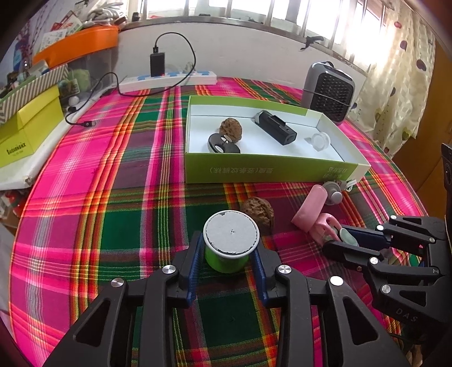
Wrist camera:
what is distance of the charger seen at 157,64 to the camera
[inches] 12.7 in.
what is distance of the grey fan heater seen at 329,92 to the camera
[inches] 10.4 in.
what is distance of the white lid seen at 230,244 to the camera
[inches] 3.8 in.
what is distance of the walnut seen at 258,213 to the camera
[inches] 4.8 in.
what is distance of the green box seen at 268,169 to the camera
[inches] 6.2 in.
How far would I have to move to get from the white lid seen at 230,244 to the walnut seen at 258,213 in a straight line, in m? 0.037 m.
